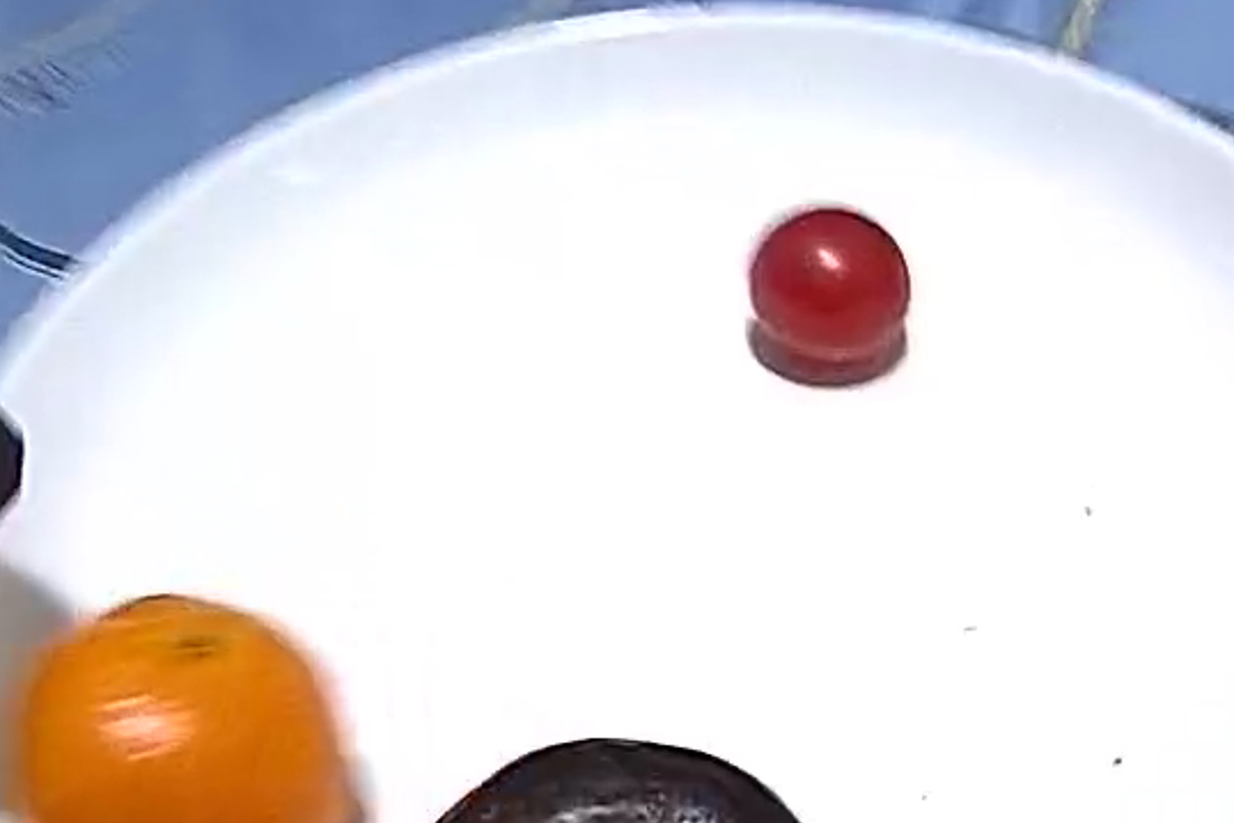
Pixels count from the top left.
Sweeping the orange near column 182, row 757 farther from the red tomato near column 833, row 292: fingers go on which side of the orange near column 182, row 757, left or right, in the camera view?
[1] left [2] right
[2] right
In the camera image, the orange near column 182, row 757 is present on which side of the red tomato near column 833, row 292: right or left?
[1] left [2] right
[1] left
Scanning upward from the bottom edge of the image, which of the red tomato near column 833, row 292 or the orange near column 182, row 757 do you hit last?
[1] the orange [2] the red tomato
[2] the red tomato
